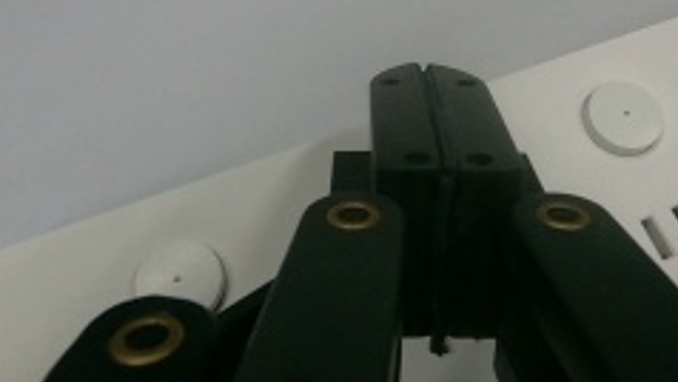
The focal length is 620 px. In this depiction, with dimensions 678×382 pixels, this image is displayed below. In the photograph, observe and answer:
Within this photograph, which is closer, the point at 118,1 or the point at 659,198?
the point at 659,198

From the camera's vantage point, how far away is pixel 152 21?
0.536ft

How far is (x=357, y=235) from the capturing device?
0.073 m

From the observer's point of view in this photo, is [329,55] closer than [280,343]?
No

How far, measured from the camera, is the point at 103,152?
150 millimetres

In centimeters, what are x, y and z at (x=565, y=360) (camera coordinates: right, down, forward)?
(2.3, 1.7, 6.3)

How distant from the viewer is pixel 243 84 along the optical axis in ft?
0.510

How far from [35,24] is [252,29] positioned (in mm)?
57

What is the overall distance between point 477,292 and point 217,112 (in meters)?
0.089

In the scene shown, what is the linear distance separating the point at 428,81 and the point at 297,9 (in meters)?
0.066

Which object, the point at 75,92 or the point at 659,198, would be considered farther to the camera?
the point at 75,92

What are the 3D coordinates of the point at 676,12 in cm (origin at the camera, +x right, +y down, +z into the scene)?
(9.1, -4.8, 15.8)

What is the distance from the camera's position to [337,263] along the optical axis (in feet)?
0.224

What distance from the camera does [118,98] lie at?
0.155 m

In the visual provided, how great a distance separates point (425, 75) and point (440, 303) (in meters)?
0.046

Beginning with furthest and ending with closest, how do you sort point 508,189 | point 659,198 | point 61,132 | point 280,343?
point 61,132
point 659,198
point 508,189
point 280,343

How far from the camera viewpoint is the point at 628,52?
118 millimetres

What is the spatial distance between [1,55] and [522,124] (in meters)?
0.132

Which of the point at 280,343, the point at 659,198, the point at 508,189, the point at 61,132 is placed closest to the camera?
the point at 280,343

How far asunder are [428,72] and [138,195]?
0.243 feet

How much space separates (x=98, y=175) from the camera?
14.8 centimetres

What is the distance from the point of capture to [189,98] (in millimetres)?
154

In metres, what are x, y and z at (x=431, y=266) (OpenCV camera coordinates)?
(0.013, 0.010, 0.085)
